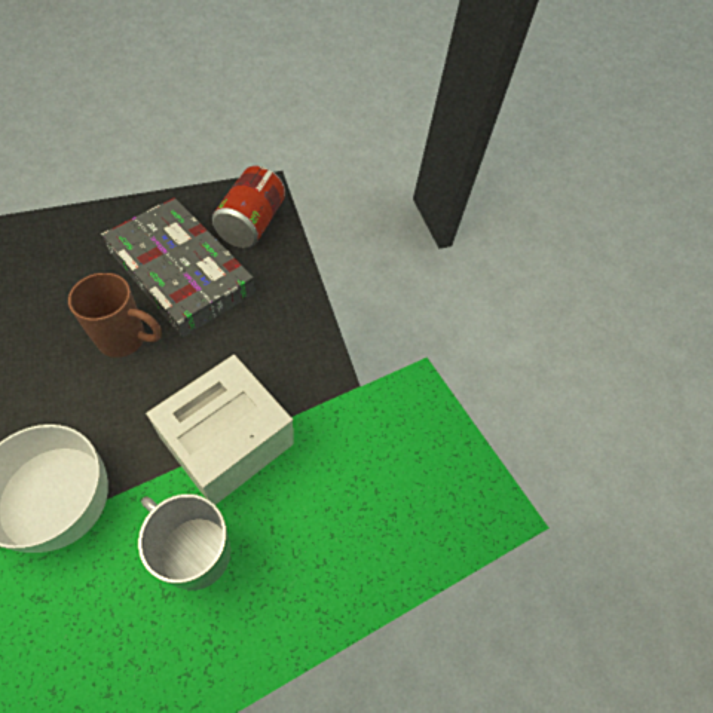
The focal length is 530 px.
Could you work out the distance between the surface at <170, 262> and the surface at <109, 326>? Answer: About 149 millimeters
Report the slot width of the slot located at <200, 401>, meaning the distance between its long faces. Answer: About 16 millimeters
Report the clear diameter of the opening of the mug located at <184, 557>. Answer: About 78 millimeters
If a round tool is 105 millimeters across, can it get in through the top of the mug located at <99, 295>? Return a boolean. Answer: False
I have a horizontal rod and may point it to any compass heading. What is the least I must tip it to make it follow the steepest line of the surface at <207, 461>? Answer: About 0 deg
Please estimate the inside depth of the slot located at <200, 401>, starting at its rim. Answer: About 17 millimeters
